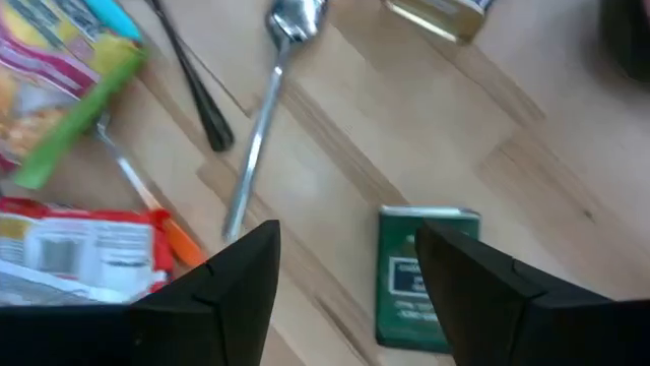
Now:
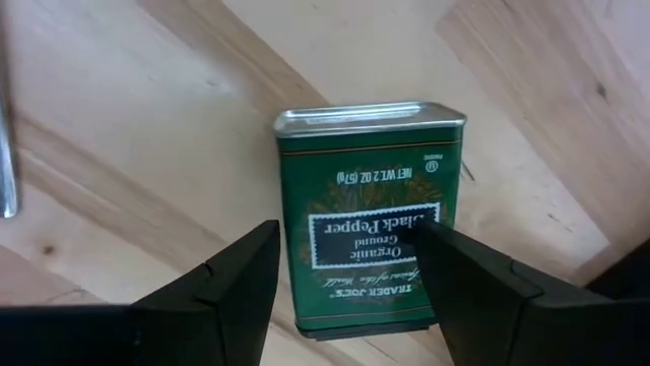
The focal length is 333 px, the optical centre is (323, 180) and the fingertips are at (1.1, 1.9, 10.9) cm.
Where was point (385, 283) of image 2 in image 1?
[433, 310]
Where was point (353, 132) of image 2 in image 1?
[421, 216]
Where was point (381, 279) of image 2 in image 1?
[430, 307]
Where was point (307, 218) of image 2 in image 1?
[389, 259]
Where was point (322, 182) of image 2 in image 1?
[400, 239]
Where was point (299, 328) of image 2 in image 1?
[375, 336]
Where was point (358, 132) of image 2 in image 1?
[423, 216]
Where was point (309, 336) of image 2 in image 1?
[381, 343]
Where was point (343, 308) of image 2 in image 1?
[405, 325]
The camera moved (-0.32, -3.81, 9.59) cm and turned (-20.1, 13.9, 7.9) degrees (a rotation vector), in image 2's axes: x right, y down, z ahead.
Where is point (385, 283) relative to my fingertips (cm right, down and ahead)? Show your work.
In image 1: (433, 310)
Lens distortion: small
With the camera's turn undone = (433, 310) rotated by (20.1, -13.9, -7.9) degrees = (351, 175)
Disparity in y = 175 − 283 = -108 px
Pixels from centre = 175 − 180 = -5 px
Depth = (focal length × move down − pixels from centre × move ahead) ÷ disparity = (333 × (-3.81) − (-5) × 9.59) ÷ (-108) = (-1268.73 − (-47.95)) ÷ (-108) = -1220.78 ÷ (-108) = 11.3 cm
Right of the camera = (x − centre x) × depth ÷ focal length = (385 − 323) × 11.3 ÷ 333 = 2.1 cm
Down from the camera = (y − centre y) × depth ÷ focal length = (283 − 180) × 11.3 ÷ 333 = 3.5 cm
Offset = (right, down, depth) − fingertips = (2.1, 3.5, 11.3) − (1.1, 1.9, 10.9) = (1.0, 1.6, 0.4) cm
Between the fingers? maybe
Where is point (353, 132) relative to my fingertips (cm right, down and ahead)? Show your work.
In image 1: (421, 216)
Lens distortion: small
With the camera's turn undone = (421, 216) rotated by (20.1, -13.9, -7.9) degrees = (334, 90)
Disparity in y = 90 − 132 = -42 px
Pixels from centre = 90 − 180 = -90 px
Depth = (focal length × move down − pixels from centre × move ahead) ÷ disparity = (333 × (-3.81) − (-90) × 9.59) ÷ (-42) = (-1268.73 − (-863.1)) ÷ (-42) = -405.63 ÷ (-42) = 9.7 cm
Right of the camera = (x − centre x) × depth ÷ focal length = (353 − 323) × 9.7 ÷ 333 = 0.9 cm
Down from the camera = (y − centre y) × depth ÷ focal length = (132 − 180) × 9.7 ÷ 333 = -1.4 cm
Offset = (right, down, depth) − fingertips = (0.9, -1.4, 9.7) − (1.1, 1.9, 10.9) = (-0.2, -3.3, -1.2) cm
Between the fingers? no
